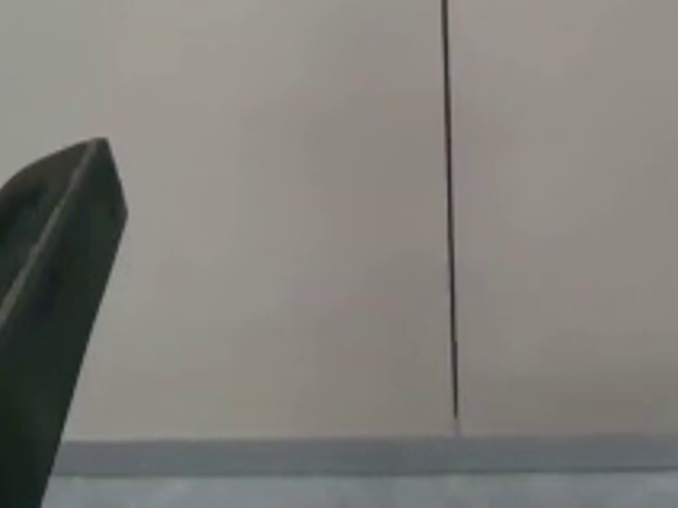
What's the distance to the double cupboard doors seen at column 439, row 11 from the camera position? 55.8 centimetres or so.
Report the depth value at the spot at column 116, row 372. Close to 75.6 centimetres.
distance the spot at column 116, row 372 and the double cupboard doors seen at column 439, row 11 Close to 36.0 centimetres.
Find the distance between the spot at column 583, row 107 and the camera. 58.9 centimetres, roughly.
distance camera the spot at column 618, row 503 The depth is 82.9 centimetres.
